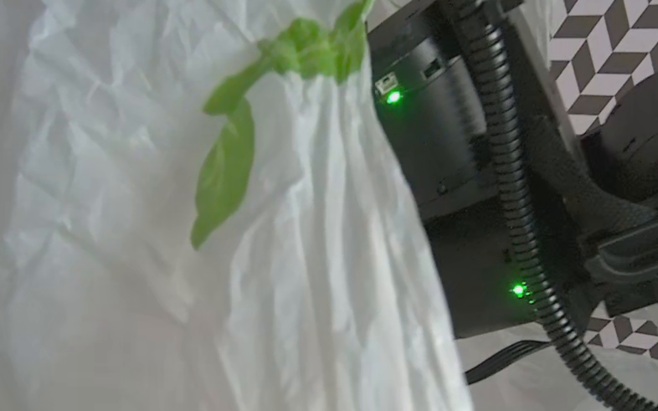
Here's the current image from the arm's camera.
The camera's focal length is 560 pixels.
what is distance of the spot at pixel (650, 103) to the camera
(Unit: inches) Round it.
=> 8 in
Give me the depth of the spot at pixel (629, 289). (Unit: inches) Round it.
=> 7 in
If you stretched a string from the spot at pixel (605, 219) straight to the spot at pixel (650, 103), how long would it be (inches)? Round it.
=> 2 in
